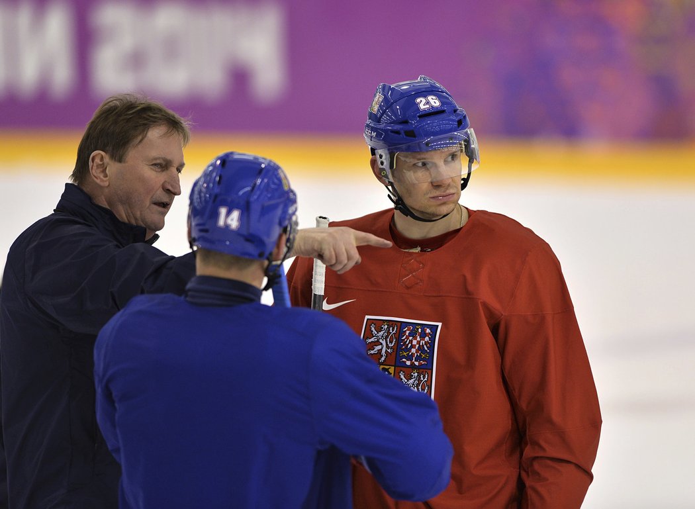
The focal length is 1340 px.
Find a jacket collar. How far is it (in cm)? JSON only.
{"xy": [99, 216], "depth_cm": 308.3}
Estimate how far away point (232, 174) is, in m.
2.407
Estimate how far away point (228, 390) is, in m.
2.336
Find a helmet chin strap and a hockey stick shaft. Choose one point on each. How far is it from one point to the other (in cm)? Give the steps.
Helmet chin strap: pixel (408, 210), depth ≈ 314.6 cm
Hockey stick shaft: pixel (318, 273), depth ≈ 305.8 cm
Gap in the image plane ≈ 25.3 cm
Depth gap = 314.6 − 305.8 = 8.8 cm
Total distance = √(gap in the image plane² + depth gap²) = √(25.3² + 8.8²) = 26.8 cm
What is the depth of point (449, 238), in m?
3.139
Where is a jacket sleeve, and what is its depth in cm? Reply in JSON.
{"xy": [377, 417], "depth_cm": 232.9}
